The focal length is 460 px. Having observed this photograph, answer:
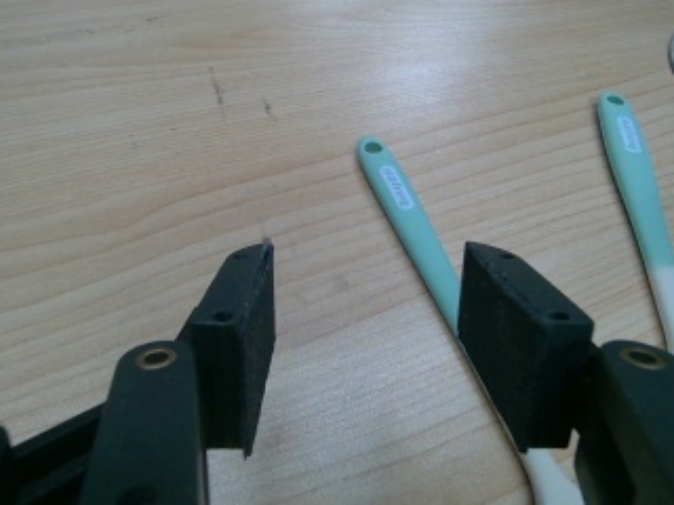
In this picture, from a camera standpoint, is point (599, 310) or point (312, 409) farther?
point (599, 310)

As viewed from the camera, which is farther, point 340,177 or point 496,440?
point 340,177

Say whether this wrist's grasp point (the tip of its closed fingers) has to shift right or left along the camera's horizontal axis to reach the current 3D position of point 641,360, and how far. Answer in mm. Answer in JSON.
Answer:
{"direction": "right", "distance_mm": 40}

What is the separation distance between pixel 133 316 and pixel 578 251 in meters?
0.171

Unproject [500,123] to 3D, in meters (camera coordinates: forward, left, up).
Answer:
(0.225, -0.079, 0.063)

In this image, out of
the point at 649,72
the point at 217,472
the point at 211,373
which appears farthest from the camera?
the point at 649,72

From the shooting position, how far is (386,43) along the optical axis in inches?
10.06

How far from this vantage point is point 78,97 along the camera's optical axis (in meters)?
0.216

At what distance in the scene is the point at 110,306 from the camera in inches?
6.24

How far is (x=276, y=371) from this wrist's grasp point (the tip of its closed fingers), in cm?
5.4

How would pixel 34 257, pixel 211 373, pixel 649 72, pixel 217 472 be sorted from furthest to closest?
pixel 649 72 > pixel 34 257 > pixel 217 472 > pixel 211 373

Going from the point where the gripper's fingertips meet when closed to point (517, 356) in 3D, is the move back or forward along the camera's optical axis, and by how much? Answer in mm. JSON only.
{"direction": "back", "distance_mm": 33}

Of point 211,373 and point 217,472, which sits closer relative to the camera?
point 211,373

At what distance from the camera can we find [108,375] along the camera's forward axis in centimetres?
14.5

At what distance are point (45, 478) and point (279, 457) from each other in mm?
85

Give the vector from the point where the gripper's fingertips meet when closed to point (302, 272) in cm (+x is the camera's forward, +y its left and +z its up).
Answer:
(5.7, 1.9, 0.0)

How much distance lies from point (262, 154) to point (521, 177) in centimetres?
11.5

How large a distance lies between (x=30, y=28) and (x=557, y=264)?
293 millimetres

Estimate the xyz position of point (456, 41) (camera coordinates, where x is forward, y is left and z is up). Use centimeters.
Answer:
(26.0, -6.7, 12.0)

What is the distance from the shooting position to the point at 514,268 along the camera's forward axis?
0.091 m

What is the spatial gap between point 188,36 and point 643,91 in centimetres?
24.6

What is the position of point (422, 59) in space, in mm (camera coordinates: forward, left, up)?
(249, -46, 104)

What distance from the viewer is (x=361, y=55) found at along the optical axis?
0.248 metres

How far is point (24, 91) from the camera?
0.710 feet

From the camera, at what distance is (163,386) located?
62 mm

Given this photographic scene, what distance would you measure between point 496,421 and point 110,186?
0.172m

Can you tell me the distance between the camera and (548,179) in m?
0.206
